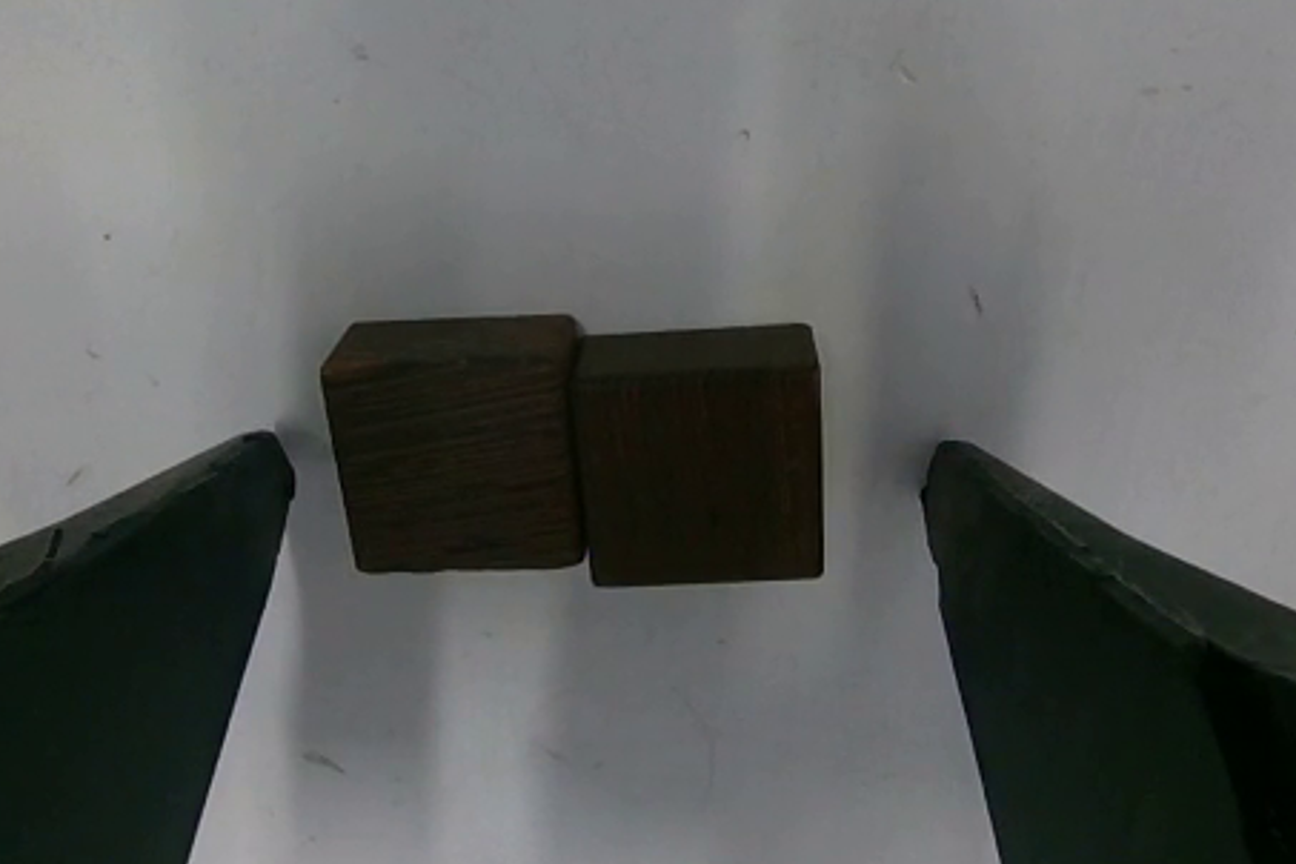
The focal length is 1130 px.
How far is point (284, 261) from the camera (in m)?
0.14
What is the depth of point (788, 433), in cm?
13.4
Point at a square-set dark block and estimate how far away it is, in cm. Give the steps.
Location: (696, 427)
Opposite edges: (693, 333), (705, 581)
Apparent size = sqrt((705 - 693)^2 + (581 - 333)^2) = 248 px
Actual size ≈ 3.1 cm
Distance = focal length * actual size / apparent size = 1130 * 3.1 / 248 = 14.1 cm
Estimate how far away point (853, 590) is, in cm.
15.7
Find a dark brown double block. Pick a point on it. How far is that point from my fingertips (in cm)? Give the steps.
Where the fingertips would meet: pixel (601, 463), depth ≈ 14.9 cm
Dark brown double block: pixel (476, 442), depth ≈ 13.7 cm
Ahead = object depth - fingertip depth = 13.7 - 14.9 = -1.2 cm
Right of the fingertips ≈ -1.5 cm
Down from the fingertips ≈ -0.4 cm
Distance = sqrt(ahead^2 + right^2 + down^2) = sqrt((-1.2)^2 + (-1.5)^2 + (-0.4)^2) = 2.0 cm
